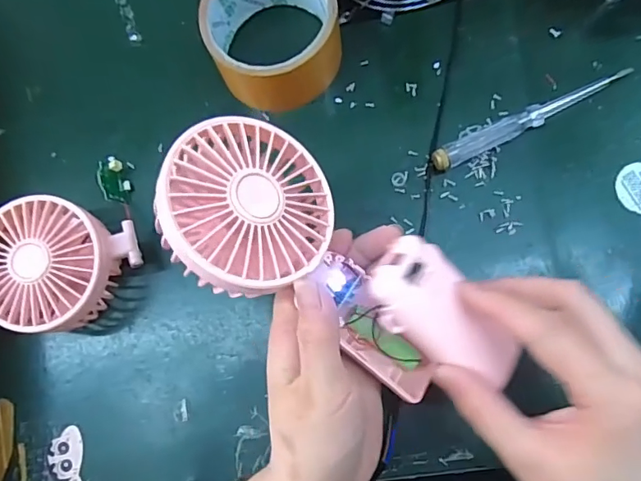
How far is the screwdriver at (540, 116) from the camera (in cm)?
32.8
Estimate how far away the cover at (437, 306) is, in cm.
25.5
